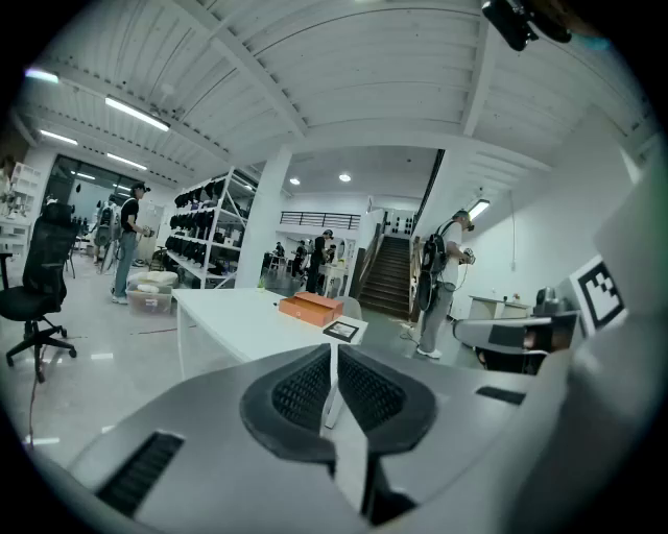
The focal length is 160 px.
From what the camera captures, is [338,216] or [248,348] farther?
[338,216]

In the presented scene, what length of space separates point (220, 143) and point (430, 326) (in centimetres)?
452.5

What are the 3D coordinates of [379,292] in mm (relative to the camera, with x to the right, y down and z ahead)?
(1182, 667, 3926)

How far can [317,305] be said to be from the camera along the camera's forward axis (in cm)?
79.5

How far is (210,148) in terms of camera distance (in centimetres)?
211.8

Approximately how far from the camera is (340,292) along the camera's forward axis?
397.0cm

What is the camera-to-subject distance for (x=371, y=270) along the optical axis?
4791 mm

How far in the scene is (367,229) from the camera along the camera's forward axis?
4.04 meters

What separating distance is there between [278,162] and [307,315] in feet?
7.65

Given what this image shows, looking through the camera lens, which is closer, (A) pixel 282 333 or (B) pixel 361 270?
(A) pixel 282 333

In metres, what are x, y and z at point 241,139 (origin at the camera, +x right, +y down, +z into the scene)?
(-1.642, -2.291, 2.123)

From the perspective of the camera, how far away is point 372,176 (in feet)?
21.77

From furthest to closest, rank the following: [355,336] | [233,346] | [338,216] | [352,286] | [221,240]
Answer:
[338,216], [352,286], [221,240], [355,336], [233,346]

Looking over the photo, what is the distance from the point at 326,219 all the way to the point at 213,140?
6068mm

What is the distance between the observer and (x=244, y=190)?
1.99 metres

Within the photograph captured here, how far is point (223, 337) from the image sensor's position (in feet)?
1.24

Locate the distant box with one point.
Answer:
(310, 306)

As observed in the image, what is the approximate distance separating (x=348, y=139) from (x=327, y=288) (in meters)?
2.95
